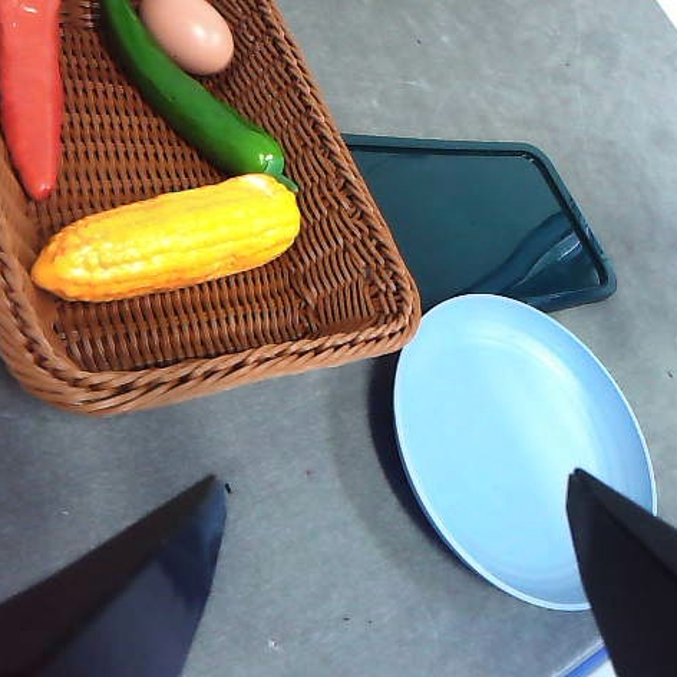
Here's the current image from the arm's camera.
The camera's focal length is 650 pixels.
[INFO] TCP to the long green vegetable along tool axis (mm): 291
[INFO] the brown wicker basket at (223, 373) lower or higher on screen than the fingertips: higher
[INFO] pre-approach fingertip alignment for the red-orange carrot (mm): left by 181, then up by 77
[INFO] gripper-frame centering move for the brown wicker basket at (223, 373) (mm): left by 74, then down by 39
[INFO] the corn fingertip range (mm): 215
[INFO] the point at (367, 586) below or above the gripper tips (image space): below
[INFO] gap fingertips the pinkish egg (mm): 364
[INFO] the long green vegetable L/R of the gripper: left
